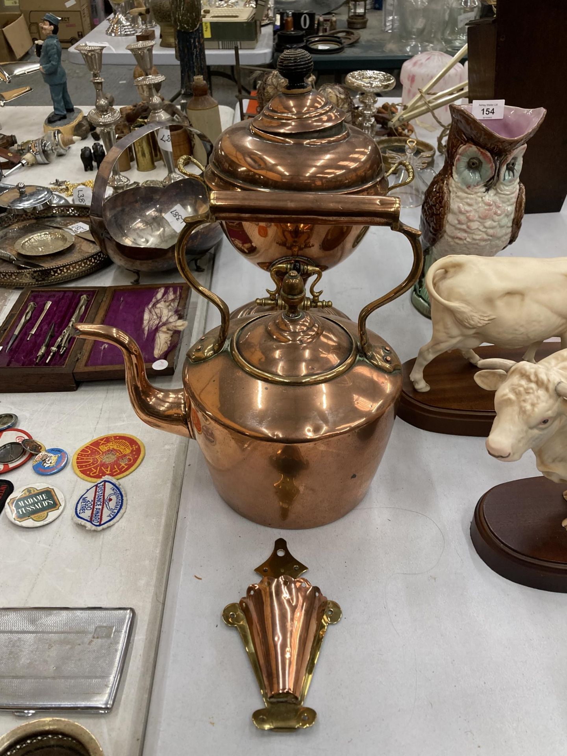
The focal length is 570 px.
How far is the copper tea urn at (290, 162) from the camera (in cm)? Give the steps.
Edges: (343, 111), (238, 252)
Actual span ≈ 24.4 cm
Span in pixels = sqrt((343 - 238)^2 + (252 - 111)^2) = 176 px
Distance = focal length * actual span / span in pixels = 570 * 24.4 / 176 = 79.0 cm
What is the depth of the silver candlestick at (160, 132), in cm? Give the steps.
Edges: (148, 74), (178, 180)
Actual span ≈ 31.2 cm
Span in pixels = sqrt((178 - 148)^2 + (180 - 74)^2) = 110 px
Distance = focal length * actual span / span in pixels = 570 * 31.2 / 110 = 161.7 cm
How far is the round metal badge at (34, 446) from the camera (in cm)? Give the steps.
Edges: (23, 439), (42, 452)
Actual span ≈ 3.8 cm
Span in pixels = sqrt((42 - 23)^2 + (452 - 439)^2) = 23 px
Distance = focal length * actual span / span in pixels = 570 * 3.8 / 23 = 94.2 cm
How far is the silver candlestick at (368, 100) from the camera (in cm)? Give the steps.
Edges: (372, 70), (372, 137)
Actual span ≈ 18.5 cm
Span in pixels = 137 - 70 = 67 px
Distance = focal length * actual span / span in pixels = 570 * 18.5 / 67 = 157.4 cm
